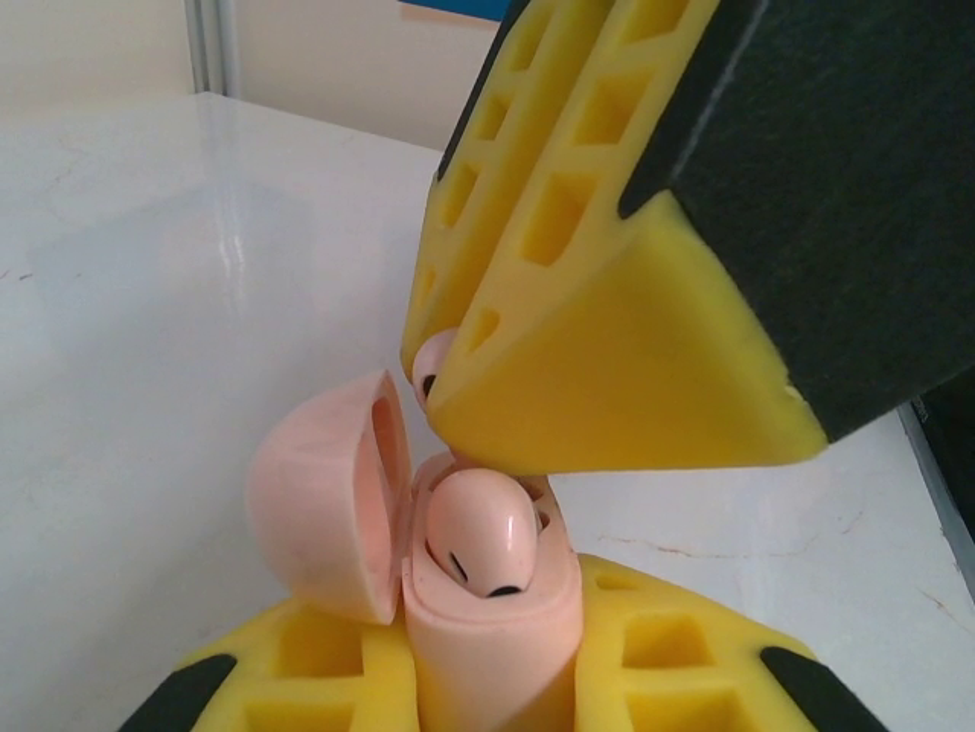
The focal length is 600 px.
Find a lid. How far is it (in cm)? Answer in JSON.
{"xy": [329, 473], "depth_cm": 6.2}
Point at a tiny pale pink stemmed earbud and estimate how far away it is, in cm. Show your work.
Pixel: (482, 525)
Edges: (482, 468), (482, 597)
Apparent size = 597 − 468 = 129 px
Actual size ≈ 1.4 cm
Distance = focal length × actual size / apparent size = 600 × 1.4 / 129 = 6.5 cm
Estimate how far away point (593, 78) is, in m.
0.07
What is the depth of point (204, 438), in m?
0.25
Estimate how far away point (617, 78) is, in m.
0.06
